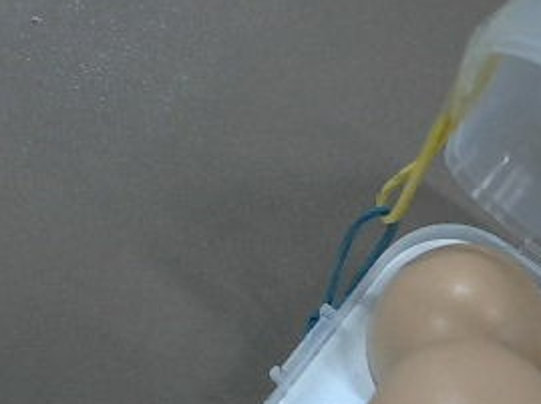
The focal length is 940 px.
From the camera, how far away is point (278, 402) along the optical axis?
9.19 inches

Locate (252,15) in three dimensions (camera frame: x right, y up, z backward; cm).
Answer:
(-0.6, 6.0, -30.2)

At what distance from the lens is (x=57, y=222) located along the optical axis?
28.1 cm

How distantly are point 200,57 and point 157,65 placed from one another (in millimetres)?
13

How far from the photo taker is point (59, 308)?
0.272 m

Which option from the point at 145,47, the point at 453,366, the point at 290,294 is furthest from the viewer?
the point at 145,47

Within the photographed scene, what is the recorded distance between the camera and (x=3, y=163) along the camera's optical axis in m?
0.287

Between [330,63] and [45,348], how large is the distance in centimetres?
11.7

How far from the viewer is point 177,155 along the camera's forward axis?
11.27 inches

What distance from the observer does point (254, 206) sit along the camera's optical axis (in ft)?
0.920

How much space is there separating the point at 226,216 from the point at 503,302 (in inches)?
3.83

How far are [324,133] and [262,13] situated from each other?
1.85 inches

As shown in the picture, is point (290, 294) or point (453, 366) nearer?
point (453, 366)

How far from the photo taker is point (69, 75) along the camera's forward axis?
29.6 cm

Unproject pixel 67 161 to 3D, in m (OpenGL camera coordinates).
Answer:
(-0.059, 0.012, -0.287)

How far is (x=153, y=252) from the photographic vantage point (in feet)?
0.908

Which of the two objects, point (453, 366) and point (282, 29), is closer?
point (453, 366)

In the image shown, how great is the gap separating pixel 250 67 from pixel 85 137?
5.3 centimetres

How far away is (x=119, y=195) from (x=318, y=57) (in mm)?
74

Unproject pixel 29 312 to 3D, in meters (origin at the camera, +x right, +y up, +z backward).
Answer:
(-0.064, -0.029, -0.272)

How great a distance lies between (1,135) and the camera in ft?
0.952

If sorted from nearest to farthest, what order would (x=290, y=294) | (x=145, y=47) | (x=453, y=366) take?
1. (x=453, y=366)
2. (x=290, y=294)
3. (x=145, y=47)
